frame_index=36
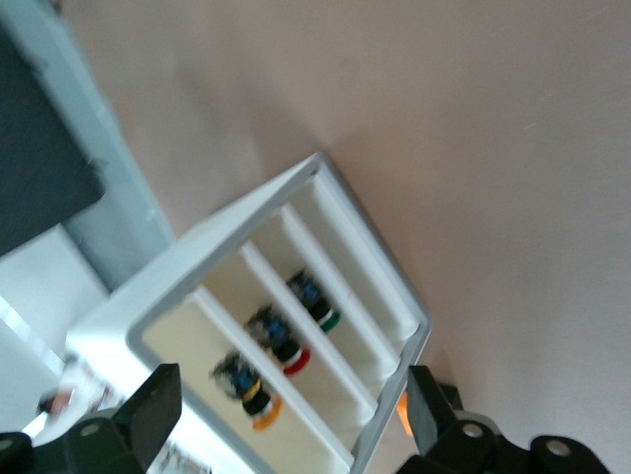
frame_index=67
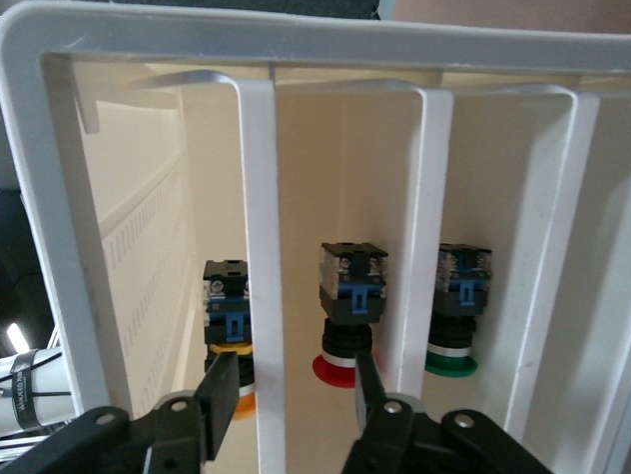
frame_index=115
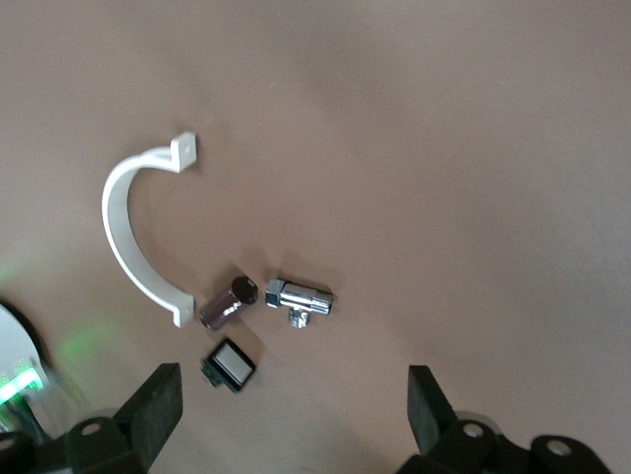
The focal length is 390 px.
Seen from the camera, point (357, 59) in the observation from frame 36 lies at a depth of 0.371 m.
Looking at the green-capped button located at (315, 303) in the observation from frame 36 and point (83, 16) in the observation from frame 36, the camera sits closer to the green-capped button located at (315, 303) in the observation from frame 36.
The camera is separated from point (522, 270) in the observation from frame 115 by 0.278 m.
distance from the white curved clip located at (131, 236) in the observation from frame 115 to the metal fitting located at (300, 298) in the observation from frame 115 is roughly 0.196 m
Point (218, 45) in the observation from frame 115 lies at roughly 0.286 m from the camera.
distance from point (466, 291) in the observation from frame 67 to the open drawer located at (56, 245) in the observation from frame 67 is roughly 0.203 m
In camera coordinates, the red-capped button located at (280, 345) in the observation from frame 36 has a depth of 0.435 m.
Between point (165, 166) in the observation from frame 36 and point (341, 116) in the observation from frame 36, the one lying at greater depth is point (165, 166) in the observation from frame 36.
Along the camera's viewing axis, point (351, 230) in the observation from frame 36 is 0.481 m out.
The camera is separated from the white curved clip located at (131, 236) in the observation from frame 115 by 0.402 m.
